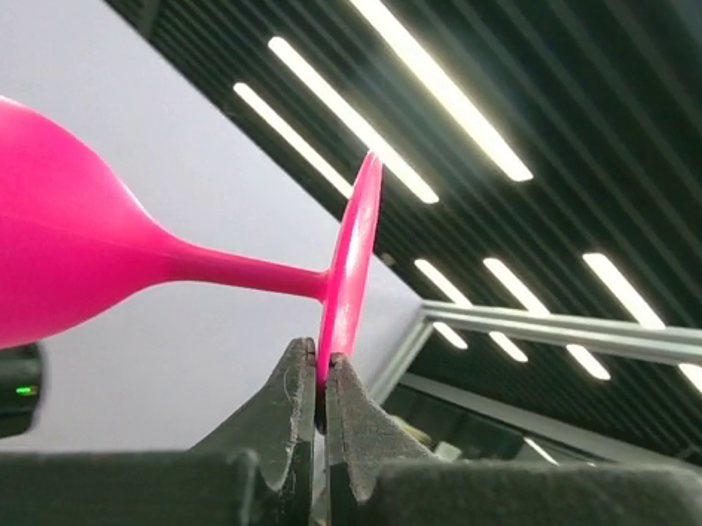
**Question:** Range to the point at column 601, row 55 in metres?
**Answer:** 1.84 m

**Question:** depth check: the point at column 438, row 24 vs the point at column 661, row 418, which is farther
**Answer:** the point at column 661, row 418

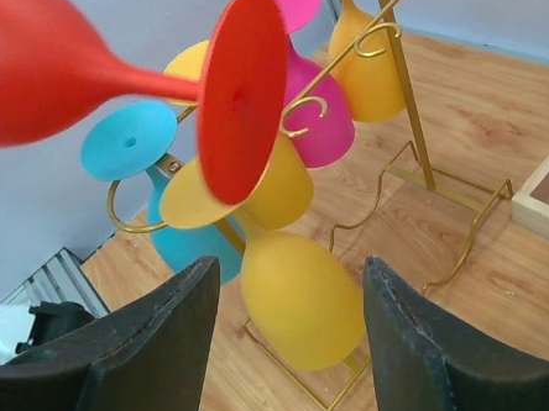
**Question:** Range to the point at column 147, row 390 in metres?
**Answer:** 0.09 m

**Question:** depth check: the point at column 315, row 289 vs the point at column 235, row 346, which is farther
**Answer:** the point at column 235, row 346

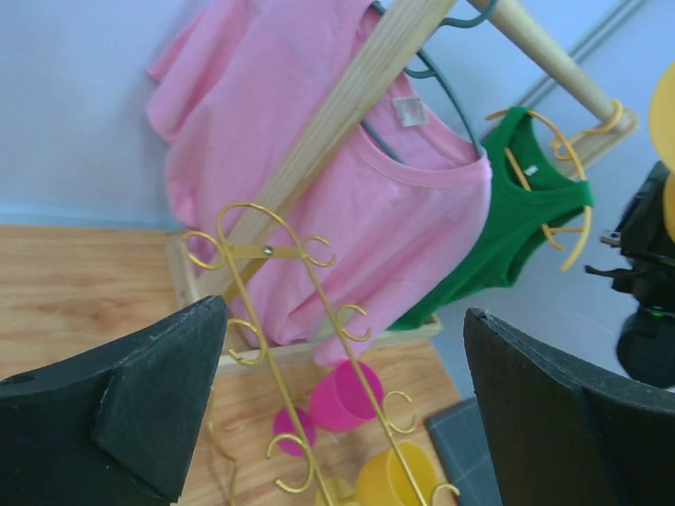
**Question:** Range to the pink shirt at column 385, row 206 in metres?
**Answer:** 0.47 m

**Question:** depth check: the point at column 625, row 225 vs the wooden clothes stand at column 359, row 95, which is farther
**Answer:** the wooden clothes stand at column 359, row 95

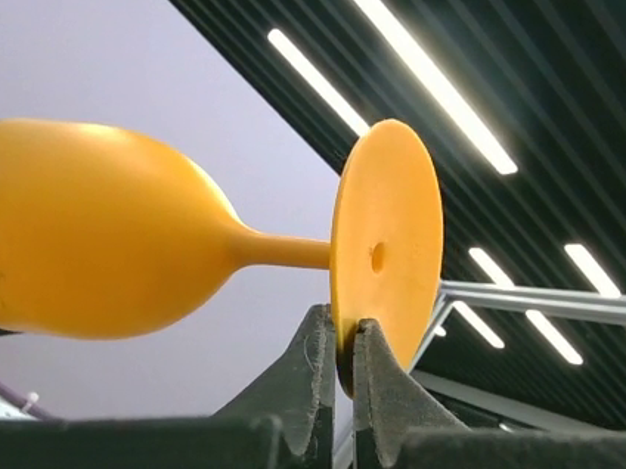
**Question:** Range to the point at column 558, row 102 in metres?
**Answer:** 2.13 m

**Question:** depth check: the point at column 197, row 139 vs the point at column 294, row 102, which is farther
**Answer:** the point at column 294, row 102

